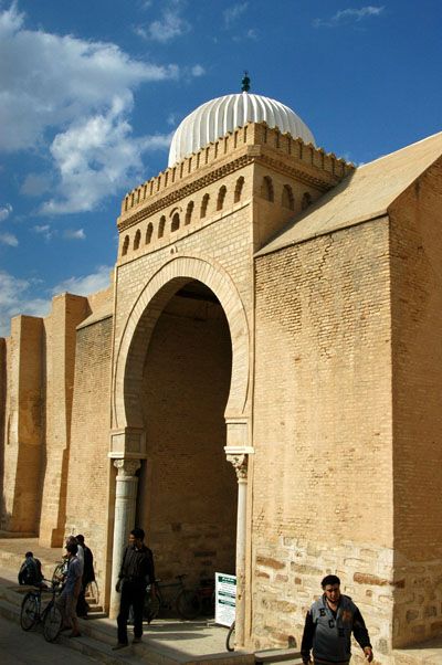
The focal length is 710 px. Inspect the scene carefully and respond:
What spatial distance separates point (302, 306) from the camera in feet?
31.0

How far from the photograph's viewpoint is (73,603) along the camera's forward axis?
9.84m

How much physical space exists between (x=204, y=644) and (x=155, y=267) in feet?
20.7

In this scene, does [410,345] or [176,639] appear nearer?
[410,345]

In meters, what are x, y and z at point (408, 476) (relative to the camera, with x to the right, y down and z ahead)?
(2.11, 1.62, 7.99)

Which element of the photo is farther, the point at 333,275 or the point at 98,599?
the point at 98,599

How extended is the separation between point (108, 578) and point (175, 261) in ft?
18.8

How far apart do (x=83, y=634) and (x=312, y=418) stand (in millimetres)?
4648

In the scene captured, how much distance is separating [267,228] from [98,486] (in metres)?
6.08

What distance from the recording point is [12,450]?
22.2 metres

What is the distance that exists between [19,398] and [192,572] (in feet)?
35.6

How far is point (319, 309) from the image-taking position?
9.16 m

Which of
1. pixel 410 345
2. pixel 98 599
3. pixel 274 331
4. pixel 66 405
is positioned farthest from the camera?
pixel 66 405

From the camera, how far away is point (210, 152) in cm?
1195

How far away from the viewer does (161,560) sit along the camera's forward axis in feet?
42.7

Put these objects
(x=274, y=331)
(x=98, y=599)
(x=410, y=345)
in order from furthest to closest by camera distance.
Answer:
(x=98, y=599)
(x=274, y=331)
(x=410, y=345)

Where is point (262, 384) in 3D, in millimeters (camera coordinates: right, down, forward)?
(577, 731, 9883)

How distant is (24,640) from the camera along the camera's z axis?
32.6ft

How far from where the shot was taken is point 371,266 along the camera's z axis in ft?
28.0

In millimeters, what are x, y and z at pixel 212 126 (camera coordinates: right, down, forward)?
(-157, -3893, 13406)

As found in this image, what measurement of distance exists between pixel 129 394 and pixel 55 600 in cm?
407

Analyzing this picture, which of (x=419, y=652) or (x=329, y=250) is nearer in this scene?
(x=419, y=652)

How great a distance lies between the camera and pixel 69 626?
388 inches
